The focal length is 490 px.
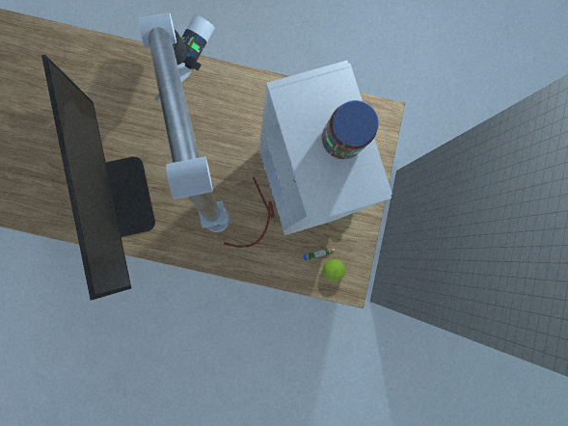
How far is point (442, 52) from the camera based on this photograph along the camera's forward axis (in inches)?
96.72

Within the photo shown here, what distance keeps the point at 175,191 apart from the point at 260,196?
2.184 ft

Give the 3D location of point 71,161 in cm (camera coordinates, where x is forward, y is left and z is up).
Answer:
(100.8, 44.6, 10.8)

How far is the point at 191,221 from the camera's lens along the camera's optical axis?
1395 millimetres

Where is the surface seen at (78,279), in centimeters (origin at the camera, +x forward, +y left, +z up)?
(222.8, 95.3, -31.1)

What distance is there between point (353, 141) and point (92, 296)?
1.954ft

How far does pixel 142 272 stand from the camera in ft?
7.39

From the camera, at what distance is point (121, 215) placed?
1371 mm

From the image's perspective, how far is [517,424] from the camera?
2.33 metres

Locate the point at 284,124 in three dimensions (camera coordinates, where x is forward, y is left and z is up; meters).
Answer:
(0.867, 0.000, 0.157)

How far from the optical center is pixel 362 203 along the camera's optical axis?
86.5 cm

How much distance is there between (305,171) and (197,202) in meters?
0.21

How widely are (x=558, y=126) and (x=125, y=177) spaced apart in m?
1.10

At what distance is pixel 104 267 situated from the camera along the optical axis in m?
1.07

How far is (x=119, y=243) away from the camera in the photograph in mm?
1245

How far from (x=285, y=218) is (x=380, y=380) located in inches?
49.47

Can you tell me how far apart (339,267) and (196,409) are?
1268mm

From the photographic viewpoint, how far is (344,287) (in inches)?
55.60
